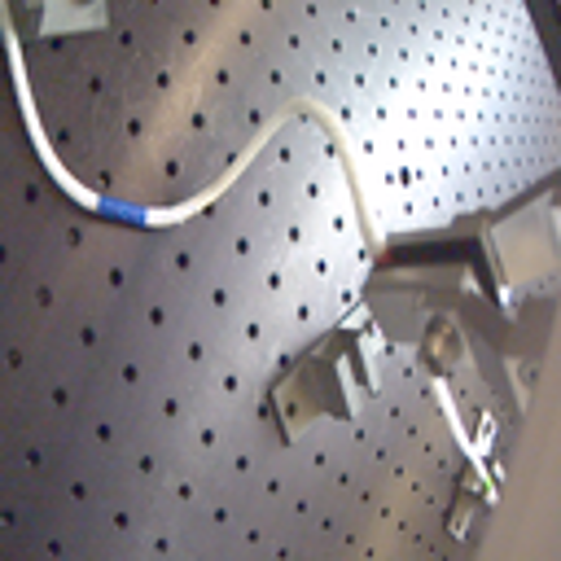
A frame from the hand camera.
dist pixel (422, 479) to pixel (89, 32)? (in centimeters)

A string stretched from pixel (422, 479) to pixel (89, 32) would measure 32.3 centimetres.

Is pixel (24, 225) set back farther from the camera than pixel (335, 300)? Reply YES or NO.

NO

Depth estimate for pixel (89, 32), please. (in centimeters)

Looking through the camera, pixel (89, 32) is about 19.5 centimetres away.

